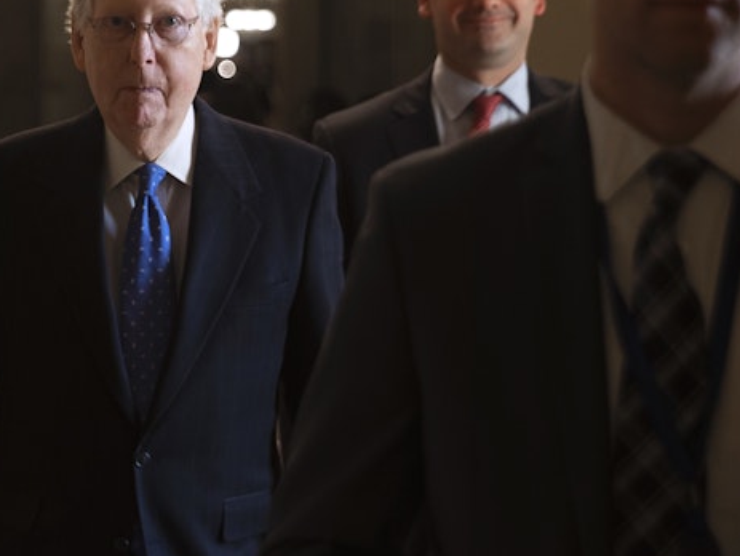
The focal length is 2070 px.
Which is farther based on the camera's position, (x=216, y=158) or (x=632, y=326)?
(x=216, y=158)

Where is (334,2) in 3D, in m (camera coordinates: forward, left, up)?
(17.92, 0.30, 2.38)

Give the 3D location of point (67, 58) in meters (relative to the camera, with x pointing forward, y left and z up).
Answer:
(13.71, 2.00, 1.45)

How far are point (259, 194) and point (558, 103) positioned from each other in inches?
61.4

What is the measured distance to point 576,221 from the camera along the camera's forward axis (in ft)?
5.77

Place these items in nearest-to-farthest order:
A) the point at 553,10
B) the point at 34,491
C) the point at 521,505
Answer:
the point at 521,505 < the point at 34,491 < the point at 553,10

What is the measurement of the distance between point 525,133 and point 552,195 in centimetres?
10

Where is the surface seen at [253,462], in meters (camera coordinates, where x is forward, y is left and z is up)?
(3.32, 0.19, -0.30)

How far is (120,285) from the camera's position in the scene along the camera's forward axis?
328cm

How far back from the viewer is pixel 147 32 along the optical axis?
333 cm

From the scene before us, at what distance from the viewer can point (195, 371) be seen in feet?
10.6

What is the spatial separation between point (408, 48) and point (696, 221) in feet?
42.3

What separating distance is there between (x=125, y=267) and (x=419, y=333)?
5.20 feet

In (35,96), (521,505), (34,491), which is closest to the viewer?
(521,505)

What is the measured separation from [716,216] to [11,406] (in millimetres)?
1728

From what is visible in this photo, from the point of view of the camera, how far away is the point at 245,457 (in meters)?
3.30

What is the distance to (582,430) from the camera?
171 centimetres

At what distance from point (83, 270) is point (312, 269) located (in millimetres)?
402

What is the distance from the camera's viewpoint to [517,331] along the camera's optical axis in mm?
1741

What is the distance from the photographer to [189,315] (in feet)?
10.6

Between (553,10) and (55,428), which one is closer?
(55,428)

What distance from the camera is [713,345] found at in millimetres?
1711
